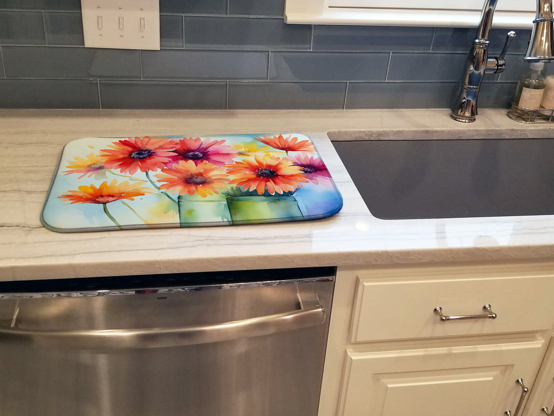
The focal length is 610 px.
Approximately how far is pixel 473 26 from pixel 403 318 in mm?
750

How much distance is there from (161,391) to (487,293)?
1.96ft

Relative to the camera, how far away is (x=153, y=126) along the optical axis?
52.7 inches

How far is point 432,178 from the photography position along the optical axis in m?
1.48

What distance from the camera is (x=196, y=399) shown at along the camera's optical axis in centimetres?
108

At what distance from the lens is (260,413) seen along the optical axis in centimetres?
113

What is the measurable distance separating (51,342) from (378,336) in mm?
549

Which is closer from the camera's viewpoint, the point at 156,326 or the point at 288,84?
the point at 156,326

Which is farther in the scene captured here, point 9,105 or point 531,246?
point 9,105

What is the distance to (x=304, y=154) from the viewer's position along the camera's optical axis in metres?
1.24

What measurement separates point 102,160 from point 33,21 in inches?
14.5

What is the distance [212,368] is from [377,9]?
93 cm

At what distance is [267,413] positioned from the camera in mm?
1133

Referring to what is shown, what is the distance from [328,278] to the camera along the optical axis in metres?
1.01

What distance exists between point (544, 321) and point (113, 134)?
94 centimetres

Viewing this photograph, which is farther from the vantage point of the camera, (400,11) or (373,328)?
(400,11)

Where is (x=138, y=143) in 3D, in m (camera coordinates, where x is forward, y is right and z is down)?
(1.25, -0.28, -0.13)

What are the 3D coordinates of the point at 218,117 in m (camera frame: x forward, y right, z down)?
(1.40, -0.13, -0.21)

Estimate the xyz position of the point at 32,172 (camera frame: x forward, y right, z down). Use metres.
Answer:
(1.13, -0.45, -0.07)

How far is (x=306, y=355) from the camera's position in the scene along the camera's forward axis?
1.09 meters

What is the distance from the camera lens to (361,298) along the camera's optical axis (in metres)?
1.04
